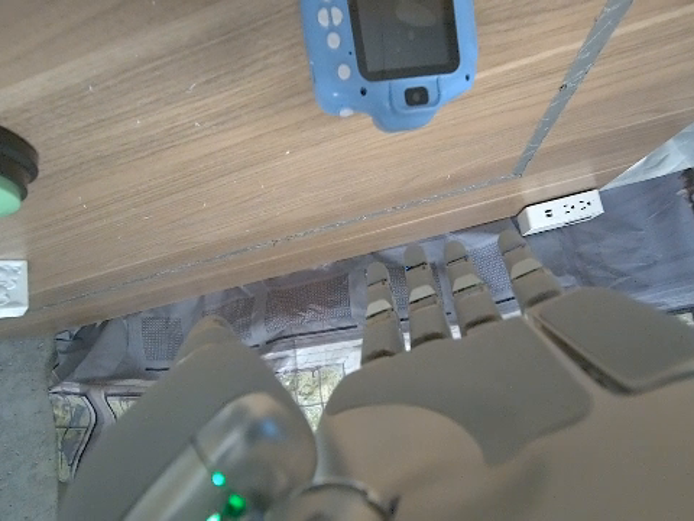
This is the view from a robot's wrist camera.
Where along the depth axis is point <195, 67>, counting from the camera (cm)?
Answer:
About 19.0 cm.
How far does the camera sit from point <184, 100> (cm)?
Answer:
I'd say 21.3 cm.
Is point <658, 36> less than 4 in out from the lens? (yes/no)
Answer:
no
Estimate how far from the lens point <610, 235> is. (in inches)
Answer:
That's 22.8 in.
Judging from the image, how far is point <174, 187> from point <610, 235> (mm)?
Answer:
Best guess: 726 mm.
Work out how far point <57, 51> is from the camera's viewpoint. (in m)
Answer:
Roughly 0.172 m from the viewpoint.
